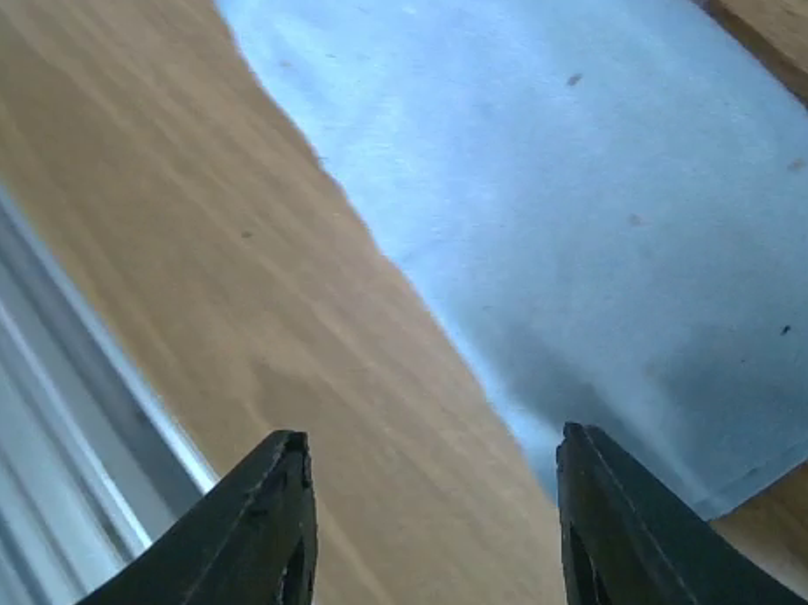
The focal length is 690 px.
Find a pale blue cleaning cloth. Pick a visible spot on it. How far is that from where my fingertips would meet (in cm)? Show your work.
Where the fingertips would meet: pixel (436, 465), depth ≈ 9.6 cm
Pale blue cleaning cloth: pixel (653, 257), depth ≈ 10.9 cm
Forward = object depth - fingertip depth = 10.9 - 9.6 = 1.3 cm
Right of the fingertips ≈ 3.4 cm
Down from the fingertips ≈ -2.8 cm
Distance = √(forward² + right² + down²) = √(1.3² + 3.4² + (-2.8)²) = 4.6 cm
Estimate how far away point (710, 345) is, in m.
0.105
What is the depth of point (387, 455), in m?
0.140
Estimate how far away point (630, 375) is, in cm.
11.2
